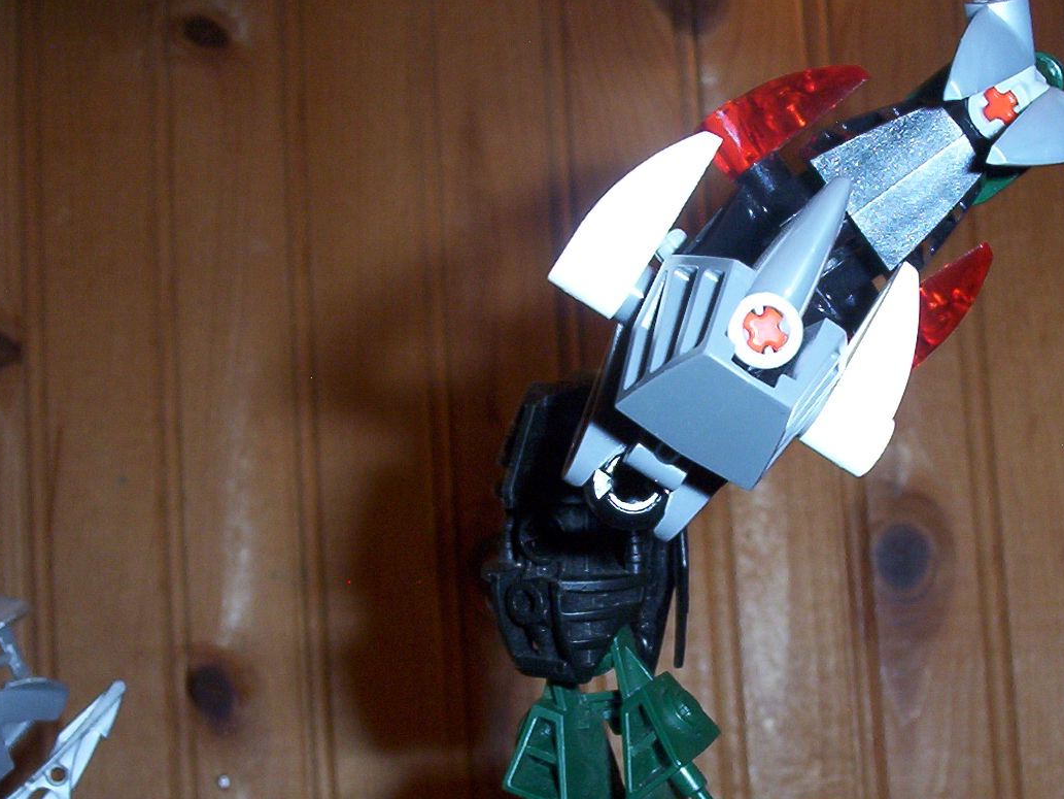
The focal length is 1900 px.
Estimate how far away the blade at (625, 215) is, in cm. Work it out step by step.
Endpoints: (706, 131), (591, 309)
Actual span: about 2.3 cm
Span in the image = sqrt((706 - 591)^2 + (309 - 131)^2) = 212 px
Distance = focal length * actual span / span in the image = 1900 * 2.3 / 212 = 20.6 cm
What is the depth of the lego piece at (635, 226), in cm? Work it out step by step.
Endpoints: (705, 131), (591, 308)
Actual span: about 2.3 cm
Span in the image = sqrt((705 - 591)^2 + (308 - 131)^2) = 211 px
Distance = focal length * actual span / span in the image = 1900 * 2.3 / 211 = 20.7 cm
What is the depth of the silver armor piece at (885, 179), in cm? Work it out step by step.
Endpoints: (850, 217), (965, 134)
Actual span: about 1.7 cm
Span in the image = sqrt((965 - 850)^2 + (217 - 134)^2) = 142 px
Distance = focal length * actual span / span in the image = 1900 * 1.7 / 142 = 22.7 cm
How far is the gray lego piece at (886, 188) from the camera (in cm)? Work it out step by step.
Endpoints: (851, 219), (966, 135)
Actual span: about 1.7 cm
Span in the image = sqrt((966 - 851)^2 + (219 - 135)^2) = 142 px
Distance = focal length * actual span / span in the image = 1900 * 1.7 / 142 = 22.7 cm
